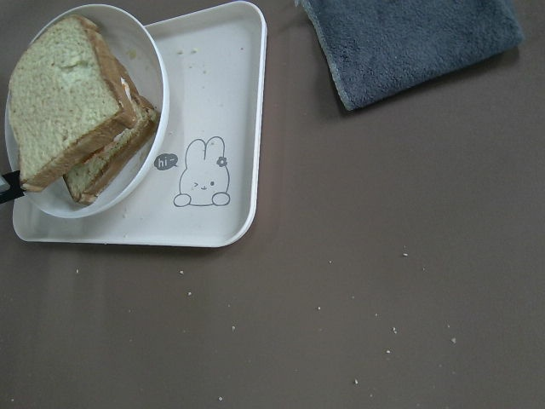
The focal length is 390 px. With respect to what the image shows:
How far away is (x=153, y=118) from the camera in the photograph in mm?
354

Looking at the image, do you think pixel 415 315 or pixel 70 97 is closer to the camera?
pixel 415 315

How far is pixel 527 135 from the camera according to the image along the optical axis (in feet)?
0.818

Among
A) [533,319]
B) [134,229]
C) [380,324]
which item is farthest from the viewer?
[134,229]

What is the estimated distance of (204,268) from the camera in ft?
1.103

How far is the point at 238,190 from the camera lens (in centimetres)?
33.3

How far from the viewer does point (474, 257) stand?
0.823 ft

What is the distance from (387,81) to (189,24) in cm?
21.2

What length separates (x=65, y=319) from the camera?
1.303 feet

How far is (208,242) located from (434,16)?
0.243m

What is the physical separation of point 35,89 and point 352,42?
27.4 cm

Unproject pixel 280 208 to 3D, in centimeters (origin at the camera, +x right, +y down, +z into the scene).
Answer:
(0.6, 0.4, 31.5)

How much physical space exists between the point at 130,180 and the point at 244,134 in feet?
0.364

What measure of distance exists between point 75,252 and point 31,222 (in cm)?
8.0

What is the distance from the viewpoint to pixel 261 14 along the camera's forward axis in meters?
0.355

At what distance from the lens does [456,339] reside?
248 millimetres

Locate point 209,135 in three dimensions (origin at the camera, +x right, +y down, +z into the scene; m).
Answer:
(-0.057, -0.061, 0.355)

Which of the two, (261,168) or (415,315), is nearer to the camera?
(415,315)

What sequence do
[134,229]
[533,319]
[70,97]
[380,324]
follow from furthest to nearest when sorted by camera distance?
[134,229]
[70,97]
[380,324]
[533,319]

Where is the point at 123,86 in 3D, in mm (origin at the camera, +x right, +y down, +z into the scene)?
(-127, -98, 331)

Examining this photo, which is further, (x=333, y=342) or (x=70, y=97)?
(x=70, y=97)

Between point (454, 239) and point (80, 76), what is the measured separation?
314 millimetres

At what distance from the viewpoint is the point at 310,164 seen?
31.0 cm
